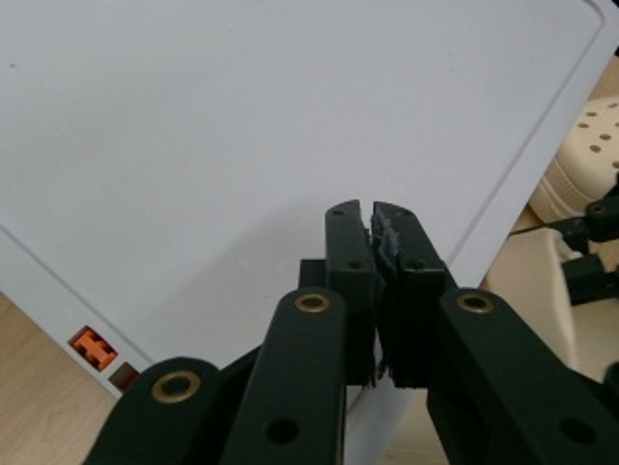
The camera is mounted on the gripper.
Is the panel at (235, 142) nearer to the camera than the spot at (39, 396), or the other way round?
The panel at (235, 142).
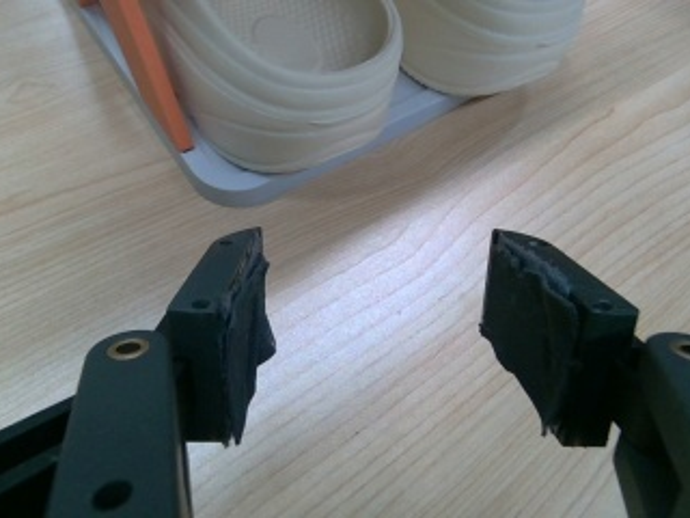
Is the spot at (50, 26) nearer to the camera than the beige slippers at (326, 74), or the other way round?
The beige slippers at (326, 74).
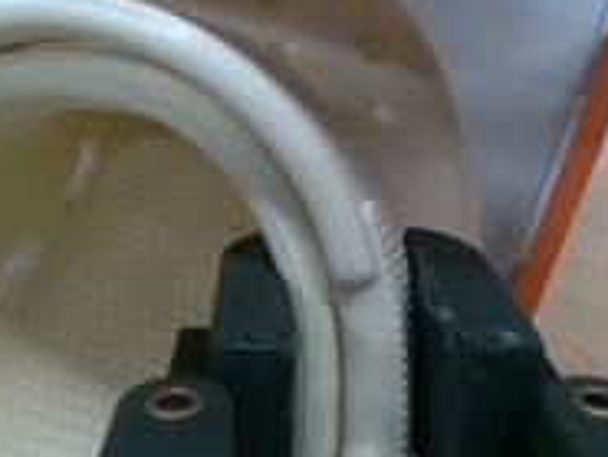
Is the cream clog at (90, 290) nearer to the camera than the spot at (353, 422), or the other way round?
The spot at (353, 422).
